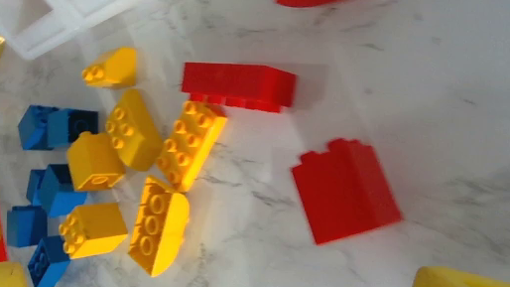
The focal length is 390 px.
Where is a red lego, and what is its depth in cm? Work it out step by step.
Pixel: (346, 192)
Edge pixels: (329, 142), (360, 233)
Size in pixels = √((360 − 329)² + (233 − 142)²) = 96 px
Real size ≈ 4.2 cm
Depth = focal length × real size / size in pixels = 390 × 4.2 / 96 = 17.1 cm
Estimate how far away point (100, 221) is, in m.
0.317
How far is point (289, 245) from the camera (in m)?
0.222
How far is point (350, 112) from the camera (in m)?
0.202
